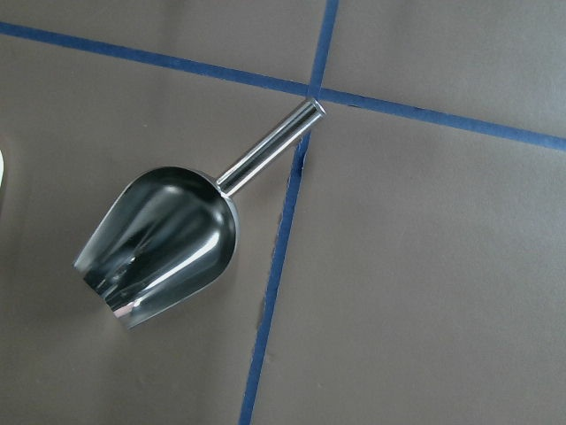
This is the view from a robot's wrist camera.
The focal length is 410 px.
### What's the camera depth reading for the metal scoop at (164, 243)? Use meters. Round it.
0.32 m.

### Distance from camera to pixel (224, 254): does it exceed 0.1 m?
Yep.

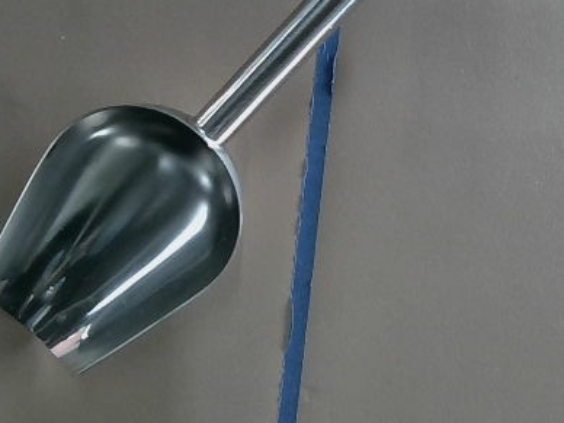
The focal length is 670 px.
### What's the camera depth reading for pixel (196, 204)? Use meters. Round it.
0.31 m.

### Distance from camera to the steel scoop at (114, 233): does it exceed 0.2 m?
Yep.

